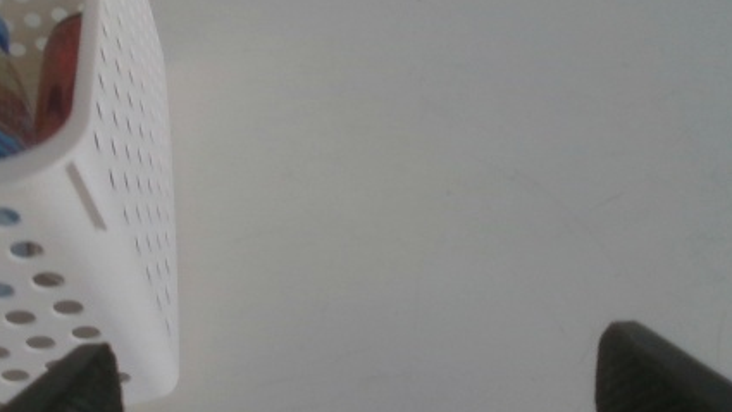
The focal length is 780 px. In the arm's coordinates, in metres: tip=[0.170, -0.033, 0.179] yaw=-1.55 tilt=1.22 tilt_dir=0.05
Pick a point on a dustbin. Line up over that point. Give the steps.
Dustbin: pixel (126, 190)
Going straight down, the gripper lands: below the image
Offset right in the image ≈ -0.081 m
Offset up in the image ≈ 0.127 m
Image right, in the arm's axes = (cos(yaw), sin(yaw)) = (cos(-1.55), sin(-1.55)) = (0.021, -1.000)
Image up, in the arm's axes = (-sin(yaw), cos(yaw)) = (1.000, 0.021)
Move = offset right * image right + offset up * image up = -0.081 * (0.021, -1.000) + 0.127 * (1.000, 0.021) = (0.125, 0.084) m
Target = tip + move = (0.170, -0.033) + (0.125, 0.084) = (0.295, 0.051) m
Length of the move = sqrt(0.125^2 + 0.084^2) = 0.151 m
Lined up already (within 0.02 m)? 0.151 >= 0.02, so no
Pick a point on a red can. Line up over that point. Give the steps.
Red can: pixel (59, 69)
Going straight down, the gripper lands: below the image
Offset right in the image ≈ -0.147 m
Offset up in the image ≈ 0.256 m
Image right, in the arm's axes = (cos(yaw), sin(yaw)) = (cos(-1.55), sin(-1.55)) = (0.021, -1.000)
Image up, in the arm's axes = (-sin(yaw), cos(yaw)) = (1.000, 0.021)
Move = offset right * image right + offset up * image up = -0.147 * (0.021, -1.000) + 0.256 * (1.000, 0.021) = (0.253, 0.152) m
Target = tip + move = (0.170, -0.033) + (0.253, 0.152) = (0.423, 0.119) m
Length of the move = sqrt(0.253^2 + 0.152^2) = 0.295 m
Lined up already (within 0.02 m)? 0.295 >= 0.02, so no
